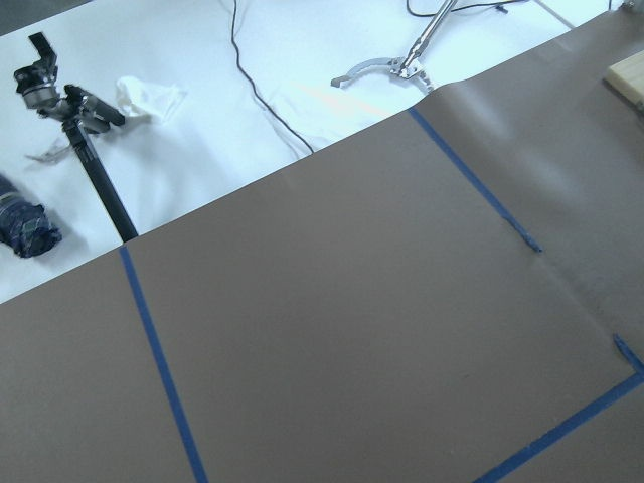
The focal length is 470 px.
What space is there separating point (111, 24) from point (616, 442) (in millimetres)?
1114

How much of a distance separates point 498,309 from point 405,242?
0.119 m

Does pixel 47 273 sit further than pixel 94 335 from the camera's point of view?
Yes

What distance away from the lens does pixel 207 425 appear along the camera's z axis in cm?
44.4

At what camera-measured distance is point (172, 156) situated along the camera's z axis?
0.792 metres

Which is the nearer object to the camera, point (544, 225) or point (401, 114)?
point (544, 225)

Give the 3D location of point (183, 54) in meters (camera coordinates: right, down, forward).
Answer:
(-0.273, -0.373, 0.922)

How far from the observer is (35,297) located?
20.64 inches

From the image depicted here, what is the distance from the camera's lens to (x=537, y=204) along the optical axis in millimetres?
527

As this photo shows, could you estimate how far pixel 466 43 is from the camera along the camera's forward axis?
92.2 centimetres

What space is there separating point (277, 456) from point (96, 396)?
192 mm

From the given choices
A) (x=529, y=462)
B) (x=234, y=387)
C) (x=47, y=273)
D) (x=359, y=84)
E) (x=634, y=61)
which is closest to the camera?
(x=529, y=462)

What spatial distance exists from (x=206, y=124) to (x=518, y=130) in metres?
0.513

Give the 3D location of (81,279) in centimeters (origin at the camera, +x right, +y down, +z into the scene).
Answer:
(-27.4, 4.0, 53.0)

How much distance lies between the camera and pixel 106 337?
49.4 cm

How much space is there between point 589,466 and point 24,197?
32.88 inches

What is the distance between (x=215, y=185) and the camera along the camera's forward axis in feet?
2.471

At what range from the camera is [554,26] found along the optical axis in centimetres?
92.4

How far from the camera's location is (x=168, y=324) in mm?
496

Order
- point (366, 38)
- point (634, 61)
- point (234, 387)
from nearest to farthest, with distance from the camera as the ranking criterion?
point (234, 387) < point (634, 61) < point (366, 38)

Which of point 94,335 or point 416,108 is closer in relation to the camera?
point 94,335

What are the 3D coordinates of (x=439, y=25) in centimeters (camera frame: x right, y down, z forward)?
(23.3, -43.6, 93.2)

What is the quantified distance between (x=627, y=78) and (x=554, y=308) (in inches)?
13.18
